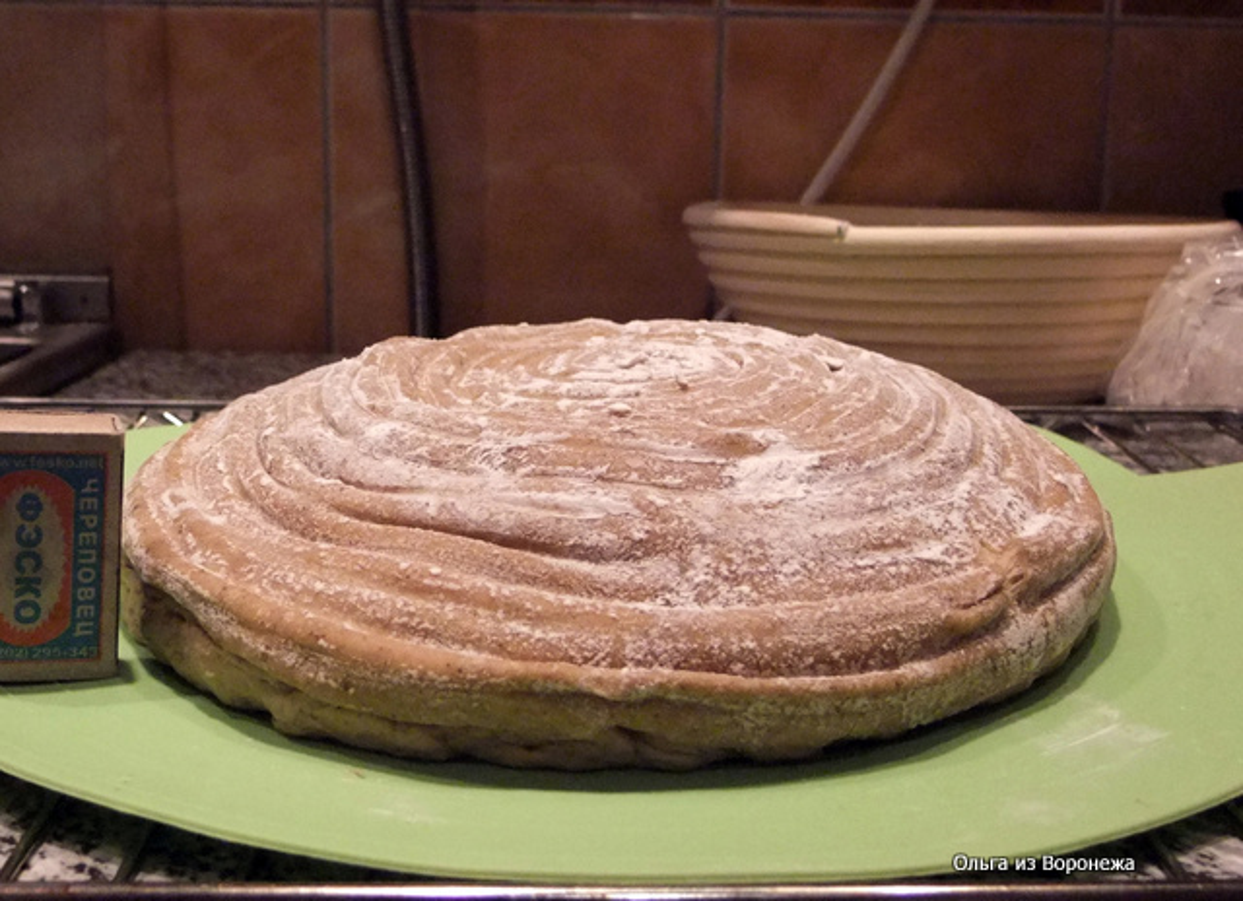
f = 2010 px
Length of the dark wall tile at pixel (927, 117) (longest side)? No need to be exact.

0.18 m

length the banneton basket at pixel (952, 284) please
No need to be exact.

0.22 m

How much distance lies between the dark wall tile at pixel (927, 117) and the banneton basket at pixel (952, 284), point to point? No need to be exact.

0.16 m

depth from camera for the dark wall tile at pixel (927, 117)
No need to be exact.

0.94 m

